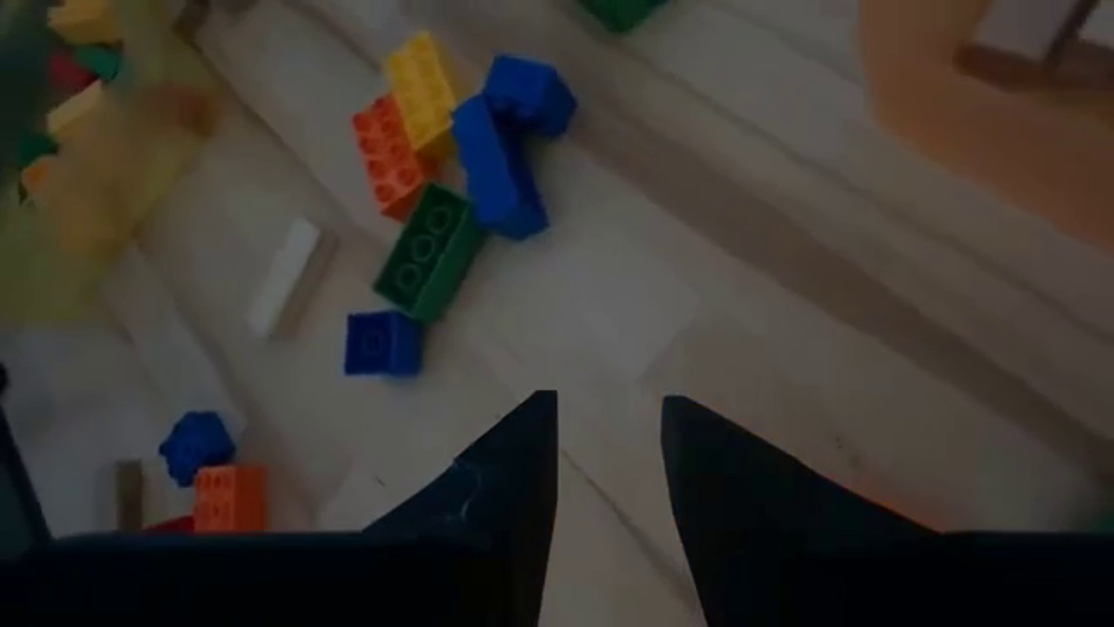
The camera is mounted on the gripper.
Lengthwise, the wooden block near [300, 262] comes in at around 2.8 inches.
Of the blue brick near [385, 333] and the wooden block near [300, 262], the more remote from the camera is the wooden block.
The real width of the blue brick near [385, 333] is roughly 1.5 inches.
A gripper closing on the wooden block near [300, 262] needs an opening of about 1.0 inches.
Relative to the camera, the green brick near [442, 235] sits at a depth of 11.0 inches.
